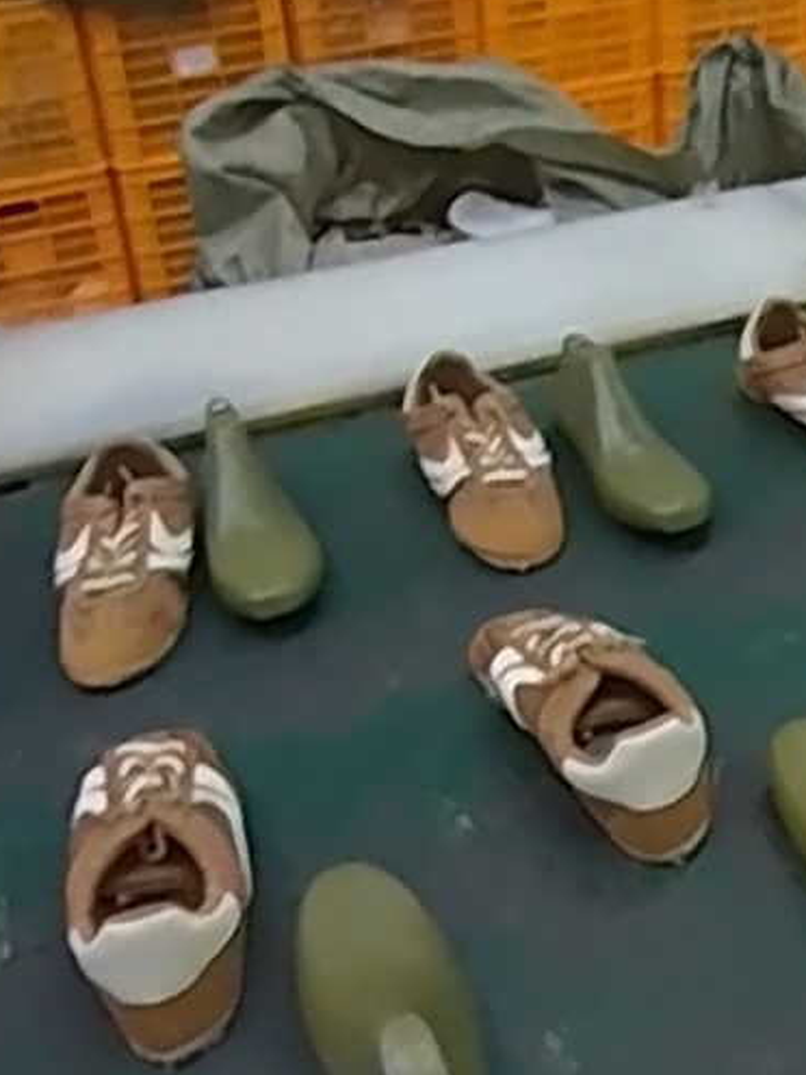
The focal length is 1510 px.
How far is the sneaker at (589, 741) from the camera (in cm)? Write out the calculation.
Edge pixels: (501, 615), (698, 848)
True size across the view: about 18.0 cm
Apparent size = sqrt((698 - 501)^2 + (848 - 615)^2) = 305 px
Distance = focal length * true size / apparent size = 1510 * 18.0 / 305 = 89.1 cm
